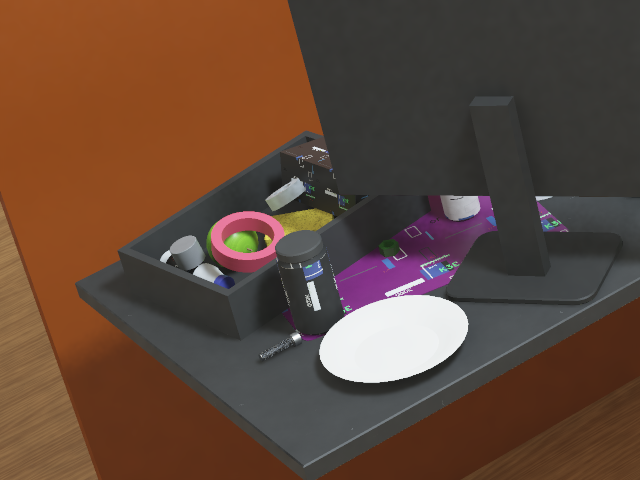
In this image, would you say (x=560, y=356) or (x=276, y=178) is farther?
(x=560, y=356)

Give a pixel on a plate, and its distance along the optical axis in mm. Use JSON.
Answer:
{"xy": [393, 338], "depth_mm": 3181}

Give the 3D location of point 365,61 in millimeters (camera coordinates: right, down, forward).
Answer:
(62, -241, 3164)

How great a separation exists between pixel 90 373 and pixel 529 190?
98.0 centimetres

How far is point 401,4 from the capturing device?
309.0 cm

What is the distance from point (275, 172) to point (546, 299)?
0.586m

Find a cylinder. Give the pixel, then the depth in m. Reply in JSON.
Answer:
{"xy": [187, 253], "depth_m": 3.370}

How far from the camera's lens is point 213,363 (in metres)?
3.243

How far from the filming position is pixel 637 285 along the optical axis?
3175 mm

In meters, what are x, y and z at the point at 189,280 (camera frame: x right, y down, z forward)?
(-0.184, 0.057, 3.301)

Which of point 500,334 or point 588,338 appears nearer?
point 500,334

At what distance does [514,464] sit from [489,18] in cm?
145.8

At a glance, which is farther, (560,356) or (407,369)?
(560,356)

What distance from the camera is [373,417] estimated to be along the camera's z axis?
303.8 centimetres

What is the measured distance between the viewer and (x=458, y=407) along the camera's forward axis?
4.255 metres

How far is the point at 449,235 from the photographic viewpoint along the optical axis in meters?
3.387

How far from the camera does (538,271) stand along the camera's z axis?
3.212 metres

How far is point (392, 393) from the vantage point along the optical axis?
3.075m

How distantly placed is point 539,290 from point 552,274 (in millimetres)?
40
